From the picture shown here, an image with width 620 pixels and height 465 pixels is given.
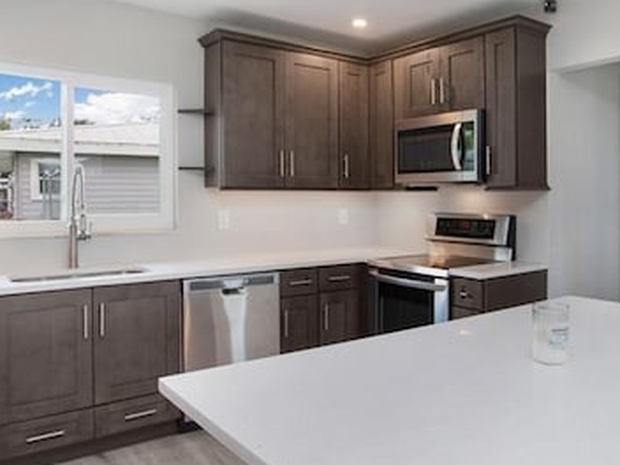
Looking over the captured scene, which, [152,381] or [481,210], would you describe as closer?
[152,381]

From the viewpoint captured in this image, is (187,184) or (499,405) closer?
(499,405)

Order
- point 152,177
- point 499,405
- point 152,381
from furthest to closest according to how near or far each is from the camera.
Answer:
point 152,177
point 152,381
point 499,405

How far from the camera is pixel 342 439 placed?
1037 mm

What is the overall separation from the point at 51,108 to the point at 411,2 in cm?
221

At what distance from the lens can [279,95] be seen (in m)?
3.85

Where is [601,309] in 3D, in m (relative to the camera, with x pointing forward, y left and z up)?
(1.99, -1.04, -0.27)

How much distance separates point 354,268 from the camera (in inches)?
153

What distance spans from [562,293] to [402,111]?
1615 mm

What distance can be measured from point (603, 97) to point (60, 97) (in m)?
3.42

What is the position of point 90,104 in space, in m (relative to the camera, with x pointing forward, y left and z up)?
(3.62, 1.31, 0.78)

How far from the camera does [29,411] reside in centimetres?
295

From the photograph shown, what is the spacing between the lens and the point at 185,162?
389 centimetres

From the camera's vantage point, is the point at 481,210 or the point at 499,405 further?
the point at 481,210

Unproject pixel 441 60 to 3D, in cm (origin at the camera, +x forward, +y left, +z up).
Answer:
(368, -87, 114)

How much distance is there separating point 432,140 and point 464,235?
0.74m

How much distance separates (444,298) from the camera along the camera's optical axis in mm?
3343

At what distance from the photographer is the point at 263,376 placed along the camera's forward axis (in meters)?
1.42

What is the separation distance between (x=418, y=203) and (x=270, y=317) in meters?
1.55

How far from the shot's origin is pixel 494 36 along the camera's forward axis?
3.33m

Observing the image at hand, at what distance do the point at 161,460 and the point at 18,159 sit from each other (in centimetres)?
181

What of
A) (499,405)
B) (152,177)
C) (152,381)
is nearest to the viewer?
(499,405)

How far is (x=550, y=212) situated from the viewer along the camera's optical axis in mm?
3486
